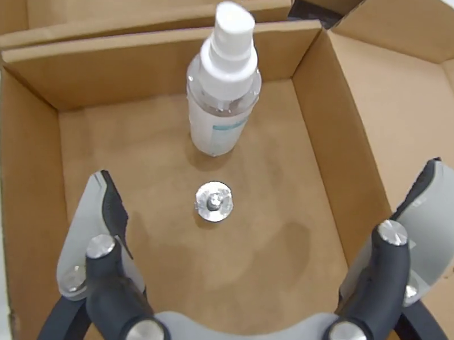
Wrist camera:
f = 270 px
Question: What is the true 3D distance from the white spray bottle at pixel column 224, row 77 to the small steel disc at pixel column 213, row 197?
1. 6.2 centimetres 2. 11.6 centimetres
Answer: 2

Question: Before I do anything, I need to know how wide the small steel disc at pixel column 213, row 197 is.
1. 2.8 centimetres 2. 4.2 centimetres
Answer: 1

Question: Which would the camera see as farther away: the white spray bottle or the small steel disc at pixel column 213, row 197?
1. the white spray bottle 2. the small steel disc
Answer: 2

